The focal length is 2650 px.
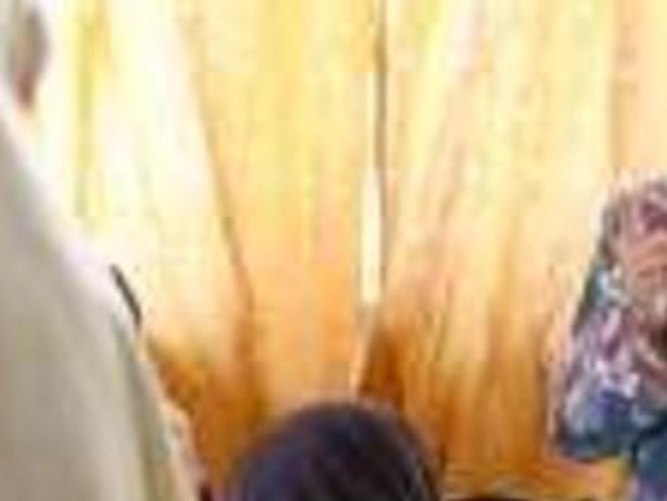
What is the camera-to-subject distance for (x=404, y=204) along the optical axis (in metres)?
3.92

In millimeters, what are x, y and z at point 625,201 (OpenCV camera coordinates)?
(373, -62, 3388)

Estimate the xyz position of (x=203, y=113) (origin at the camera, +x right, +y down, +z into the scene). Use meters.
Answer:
(-0.19, -0.20, 3.88)

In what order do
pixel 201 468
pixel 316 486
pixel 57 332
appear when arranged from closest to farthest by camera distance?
pixel 57 332
pixel 316 486
pixel 201 468

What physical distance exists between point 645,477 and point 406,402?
74cm

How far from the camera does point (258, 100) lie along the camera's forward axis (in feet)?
12.8

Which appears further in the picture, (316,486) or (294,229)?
(294,229)

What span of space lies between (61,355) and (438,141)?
2.44 metres

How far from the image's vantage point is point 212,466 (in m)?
3.83

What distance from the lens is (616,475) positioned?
3.84 meters

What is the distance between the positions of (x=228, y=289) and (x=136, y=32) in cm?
40

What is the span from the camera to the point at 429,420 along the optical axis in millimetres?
3867

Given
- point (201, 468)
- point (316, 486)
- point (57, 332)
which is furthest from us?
point (201, 468)

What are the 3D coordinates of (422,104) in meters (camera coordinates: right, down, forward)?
(0.13, -0.21, 3.93)

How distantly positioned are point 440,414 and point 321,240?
1.01 feet

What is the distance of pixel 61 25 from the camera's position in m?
3.85

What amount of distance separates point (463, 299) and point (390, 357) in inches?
5.4

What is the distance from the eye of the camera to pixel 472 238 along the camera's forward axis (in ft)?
12.8

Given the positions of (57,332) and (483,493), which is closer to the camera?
(57,332)

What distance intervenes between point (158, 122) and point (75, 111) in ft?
0.40

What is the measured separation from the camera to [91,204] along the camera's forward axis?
3884 millimetres

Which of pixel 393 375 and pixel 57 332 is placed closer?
pixel 57 332

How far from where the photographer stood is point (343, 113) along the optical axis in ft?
12.8
